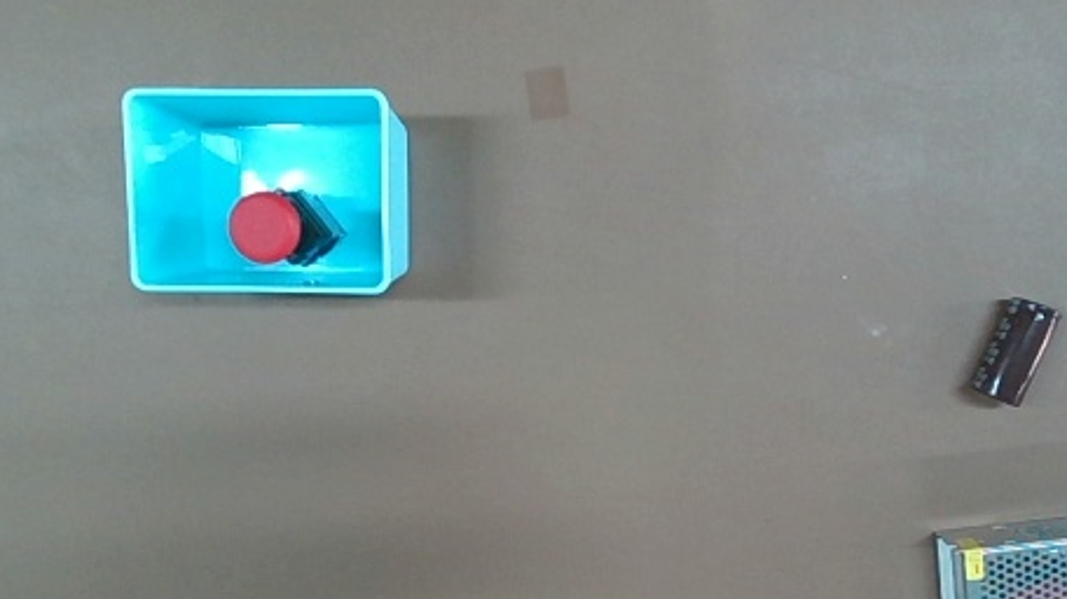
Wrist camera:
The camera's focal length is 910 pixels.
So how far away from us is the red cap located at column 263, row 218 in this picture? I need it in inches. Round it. 19
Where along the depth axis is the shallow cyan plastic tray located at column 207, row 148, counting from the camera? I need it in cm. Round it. 54
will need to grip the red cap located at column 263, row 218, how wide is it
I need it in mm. 38
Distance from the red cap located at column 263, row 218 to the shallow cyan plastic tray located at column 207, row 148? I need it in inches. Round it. 4
